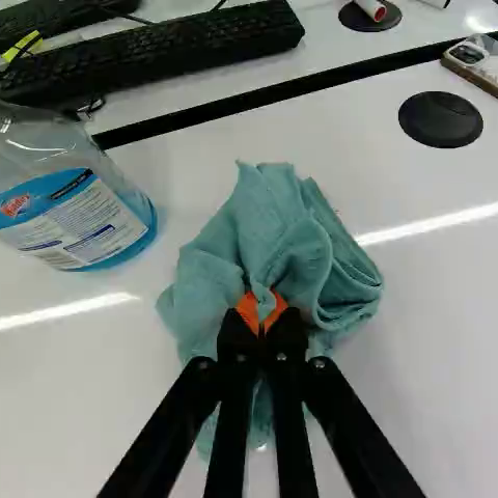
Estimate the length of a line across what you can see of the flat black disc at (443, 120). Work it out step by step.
True span ≈ 9.1 cm
Edge pixels: (398, 120), (482, 120)
Span in pixels = 482 - 398 = 84 px
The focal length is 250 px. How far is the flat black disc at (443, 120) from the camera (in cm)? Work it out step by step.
Distance from the camera = focal length · true span / span in pixels = 250 · 9.1 / 84 = 27.1 cm
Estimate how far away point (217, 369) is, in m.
0.12
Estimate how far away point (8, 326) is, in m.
0.24
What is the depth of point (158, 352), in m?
0.22
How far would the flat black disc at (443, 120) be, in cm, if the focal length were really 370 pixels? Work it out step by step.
Distance from the camera = focal length · true span / span in pixels = 370 · 9.1 / 84 = 40.1 cm
